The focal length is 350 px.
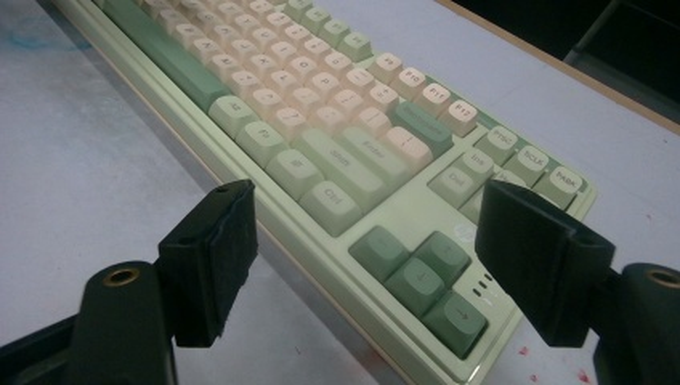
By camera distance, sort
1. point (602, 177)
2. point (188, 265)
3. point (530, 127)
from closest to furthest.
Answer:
1. point (188, 265)
2. point (602, 177)
3. point (530, 127)

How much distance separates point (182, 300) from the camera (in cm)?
6.8

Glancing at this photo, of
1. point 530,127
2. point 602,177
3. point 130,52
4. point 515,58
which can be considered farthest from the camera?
point 515,58

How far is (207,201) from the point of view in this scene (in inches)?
3.33

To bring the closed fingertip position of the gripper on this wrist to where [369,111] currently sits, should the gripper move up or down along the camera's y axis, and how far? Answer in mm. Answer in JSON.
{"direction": "up", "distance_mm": 51}

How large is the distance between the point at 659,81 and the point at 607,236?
1508 mm

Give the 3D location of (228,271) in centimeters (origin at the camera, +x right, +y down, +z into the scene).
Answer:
(-2.5, 1.8, 7.8)

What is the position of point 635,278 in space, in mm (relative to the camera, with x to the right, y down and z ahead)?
(54, 16, 63)

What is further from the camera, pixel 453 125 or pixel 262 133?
pixel 453 125

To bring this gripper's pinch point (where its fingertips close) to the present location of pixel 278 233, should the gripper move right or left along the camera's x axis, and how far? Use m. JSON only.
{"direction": "left", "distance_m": 0.035}

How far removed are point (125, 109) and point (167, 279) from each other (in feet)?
0.543

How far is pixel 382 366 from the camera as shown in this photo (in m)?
0.136

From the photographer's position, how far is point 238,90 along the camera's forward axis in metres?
0.184

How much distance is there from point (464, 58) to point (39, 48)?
0.337 m

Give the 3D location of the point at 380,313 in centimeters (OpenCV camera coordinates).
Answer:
(1.5, 4.5, 12.9)

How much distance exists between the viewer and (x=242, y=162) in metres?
0.160

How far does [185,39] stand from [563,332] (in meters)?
0.224

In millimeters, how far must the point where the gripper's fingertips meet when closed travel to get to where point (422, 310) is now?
46

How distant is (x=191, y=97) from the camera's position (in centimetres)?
18.2

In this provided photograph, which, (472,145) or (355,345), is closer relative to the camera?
(355,345)

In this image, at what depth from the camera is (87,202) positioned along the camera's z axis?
15.3 centimetres

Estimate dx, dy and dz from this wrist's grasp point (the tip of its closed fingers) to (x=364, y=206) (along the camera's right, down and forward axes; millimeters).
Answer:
(2, 0, 41)

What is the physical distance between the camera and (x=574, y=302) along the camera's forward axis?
0.230 ft

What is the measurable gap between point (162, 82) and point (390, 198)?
5.31 inches

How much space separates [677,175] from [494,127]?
200 mm

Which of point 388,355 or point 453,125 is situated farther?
point 453,125

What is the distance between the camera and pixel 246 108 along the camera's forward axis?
0.174 meters
